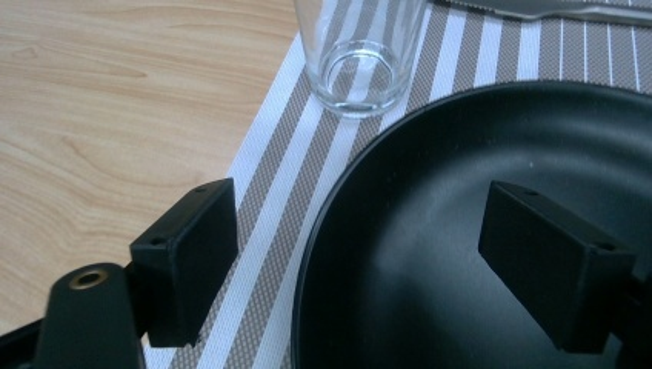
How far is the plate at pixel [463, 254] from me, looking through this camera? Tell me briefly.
Somewhere near 5.7 in.

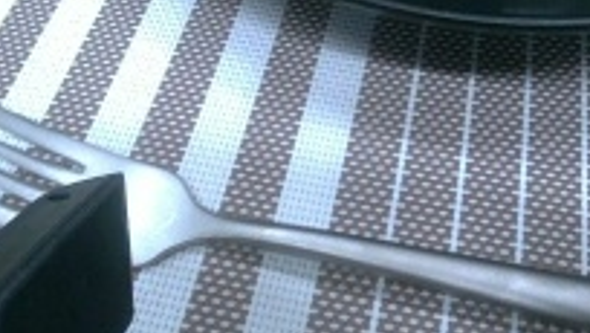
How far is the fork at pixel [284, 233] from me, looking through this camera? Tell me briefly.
Somewhere near 4.7 in.

